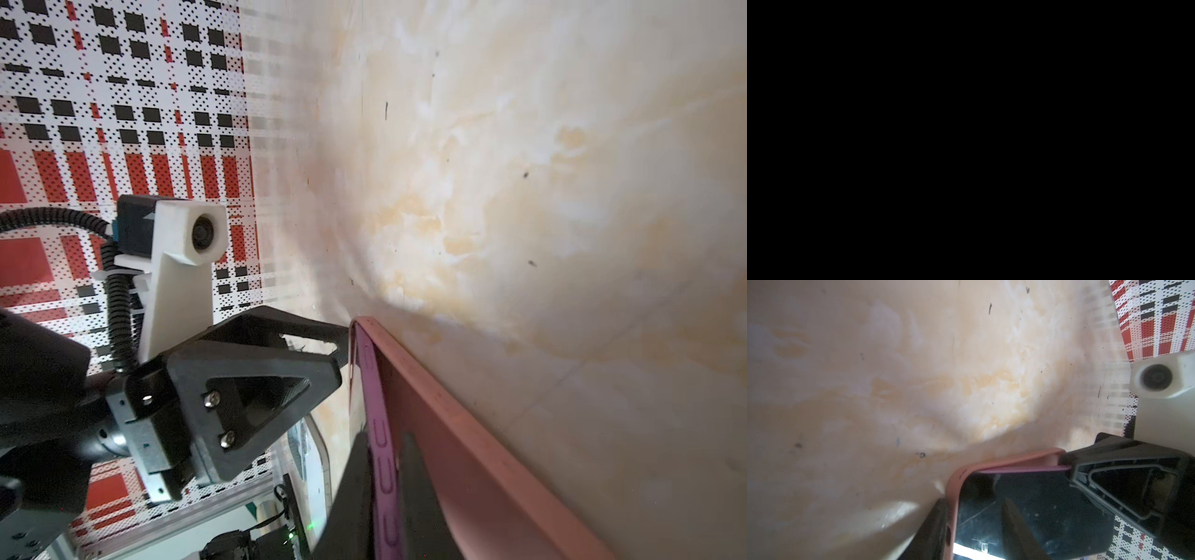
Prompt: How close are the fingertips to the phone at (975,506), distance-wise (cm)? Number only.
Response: 0.5

